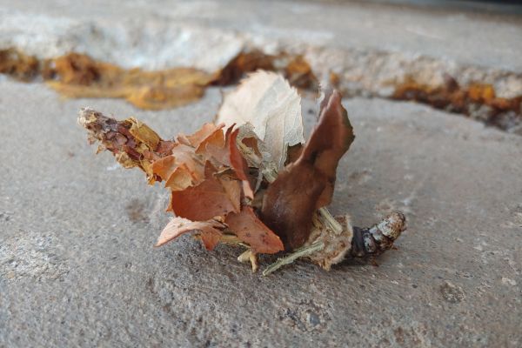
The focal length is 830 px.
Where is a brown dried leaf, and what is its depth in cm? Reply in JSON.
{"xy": [308, 176], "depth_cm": 12.6}
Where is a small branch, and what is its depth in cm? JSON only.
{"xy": [293, 257], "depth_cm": 13.1}
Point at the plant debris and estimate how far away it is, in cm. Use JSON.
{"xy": [253, 176], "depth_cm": 13.1}
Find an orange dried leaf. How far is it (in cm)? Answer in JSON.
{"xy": [207, 198], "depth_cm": 12.5}
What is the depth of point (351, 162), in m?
0.166
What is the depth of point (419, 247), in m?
0.140
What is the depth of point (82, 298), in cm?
13.0
